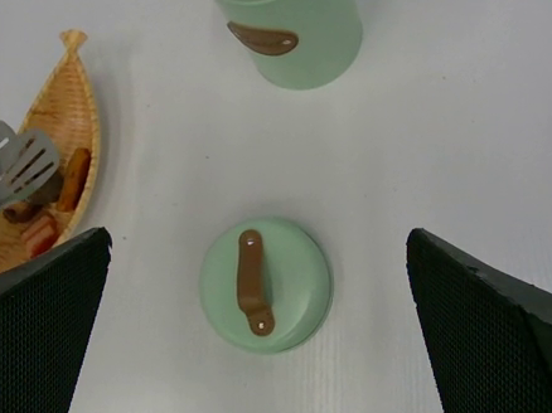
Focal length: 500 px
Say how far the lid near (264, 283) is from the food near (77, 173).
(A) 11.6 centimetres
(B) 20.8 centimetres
(B) 20.8 centimetres
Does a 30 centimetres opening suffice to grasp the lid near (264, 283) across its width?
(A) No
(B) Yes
(B) Yes
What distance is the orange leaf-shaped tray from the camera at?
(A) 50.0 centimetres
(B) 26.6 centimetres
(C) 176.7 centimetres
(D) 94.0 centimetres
(A) 50.0 centimetres
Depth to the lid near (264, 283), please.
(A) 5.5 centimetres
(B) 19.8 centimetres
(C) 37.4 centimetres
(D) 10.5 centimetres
(C) 37.4 centimetres
